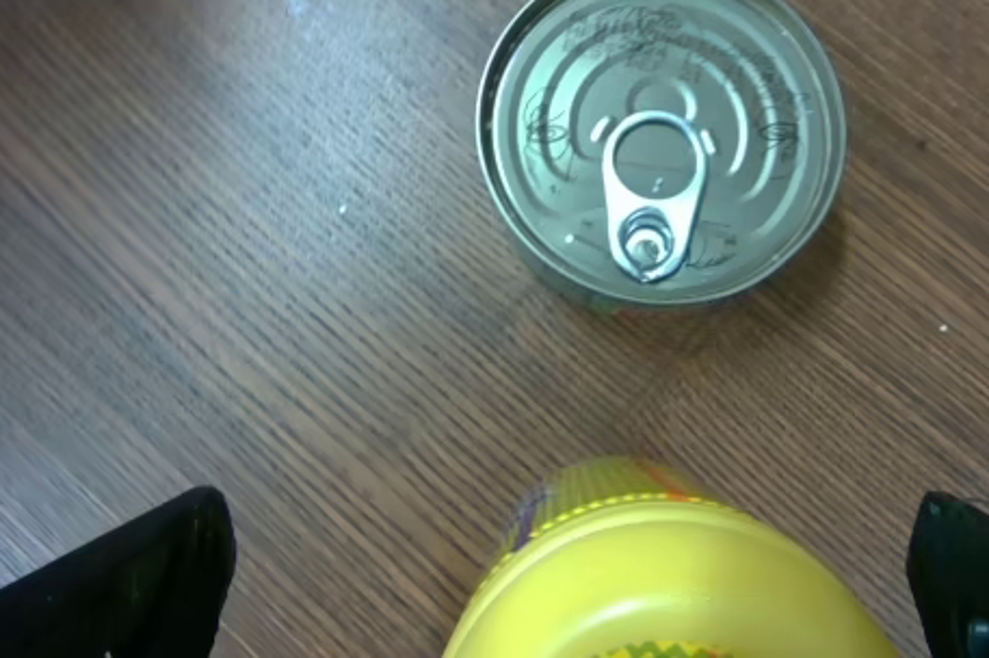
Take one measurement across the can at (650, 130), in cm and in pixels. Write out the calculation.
Real span ≈ 7.6 cm
Opposite edges: (477, 130), (845, 130)
Span in the image = 845 − 477 = 368 px
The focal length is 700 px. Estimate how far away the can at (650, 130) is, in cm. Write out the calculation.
Distance from the camera = focal length × real span ÷ span in the image = 700 × 7.6 ÷ 368 = 14.5 cm
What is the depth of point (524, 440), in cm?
16.3
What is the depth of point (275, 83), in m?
0.18
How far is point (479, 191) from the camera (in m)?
0.17
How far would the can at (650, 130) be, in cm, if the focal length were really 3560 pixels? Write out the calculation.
Distance from the camera = focal length × real span ÷ span in the image = 3560 × 7.6 ÷ 368 = 73.5 cm
